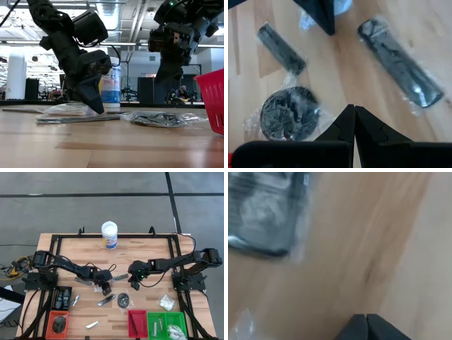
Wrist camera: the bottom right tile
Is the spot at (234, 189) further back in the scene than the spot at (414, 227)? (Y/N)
N
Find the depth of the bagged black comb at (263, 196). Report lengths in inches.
4.2 inches
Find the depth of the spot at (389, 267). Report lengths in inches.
4.7 inches
